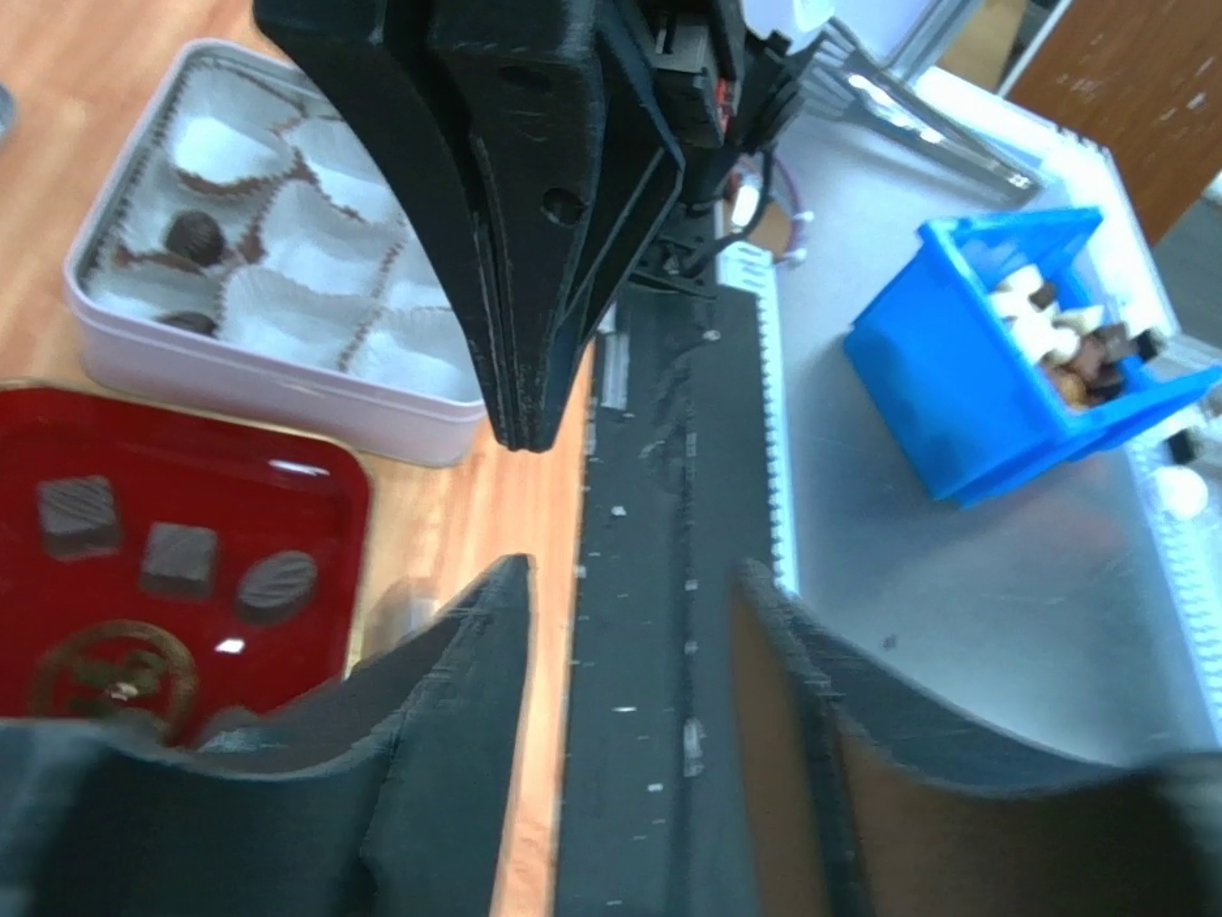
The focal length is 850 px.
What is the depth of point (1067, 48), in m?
2.06
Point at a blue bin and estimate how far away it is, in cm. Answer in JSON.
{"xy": [981, 421], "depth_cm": 50.7}
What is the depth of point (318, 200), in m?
0.43
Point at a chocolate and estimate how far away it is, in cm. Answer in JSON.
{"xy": [77, 500], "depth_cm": 33.3}
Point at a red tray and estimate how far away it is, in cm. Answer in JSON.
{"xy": [1, 634], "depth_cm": 31.5}
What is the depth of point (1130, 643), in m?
0.57
